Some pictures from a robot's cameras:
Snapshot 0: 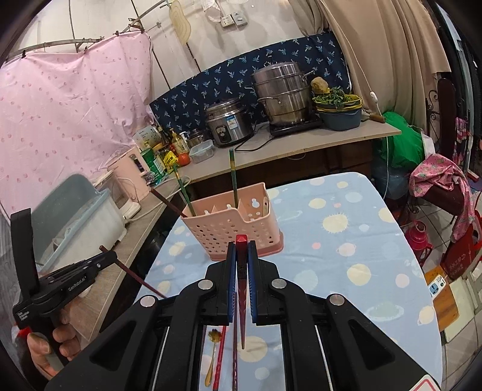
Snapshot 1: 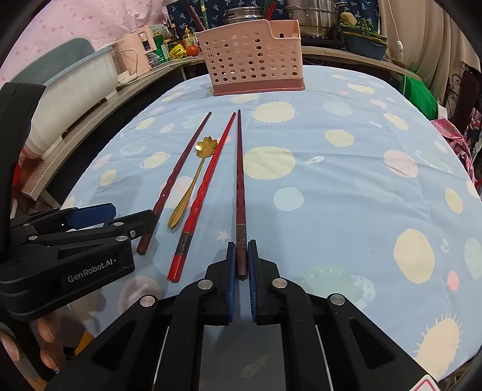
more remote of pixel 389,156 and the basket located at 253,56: The basket located at 253,56
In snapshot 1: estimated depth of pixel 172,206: 7 in
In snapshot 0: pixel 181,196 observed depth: 36 in
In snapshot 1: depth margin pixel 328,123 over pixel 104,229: 5 in
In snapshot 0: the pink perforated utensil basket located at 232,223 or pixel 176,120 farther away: Pixel 176,120
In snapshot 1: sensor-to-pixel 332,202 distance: 5 in
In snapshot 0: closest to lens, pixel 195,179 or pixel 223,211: Pixel 223,211
